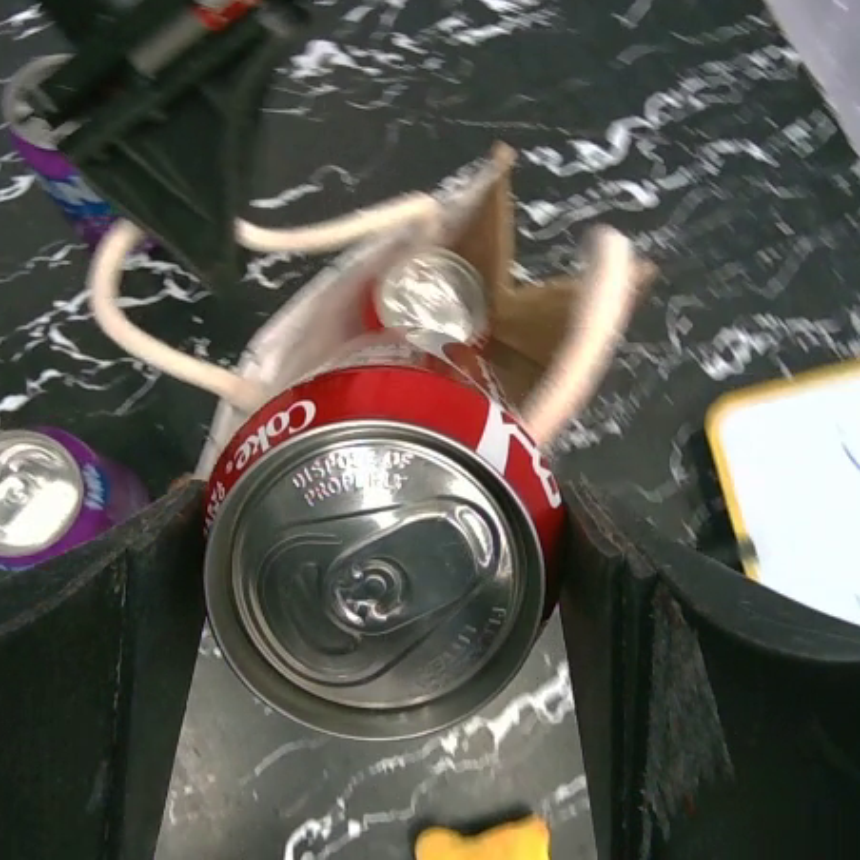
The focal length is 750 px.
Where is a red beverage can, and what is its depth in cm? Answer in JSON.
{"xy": [385, 516], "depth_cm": 11.6}
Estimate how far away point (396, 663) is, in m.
0.12
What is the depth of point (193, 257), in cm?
31.2
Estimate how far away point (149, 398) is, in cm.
45.1
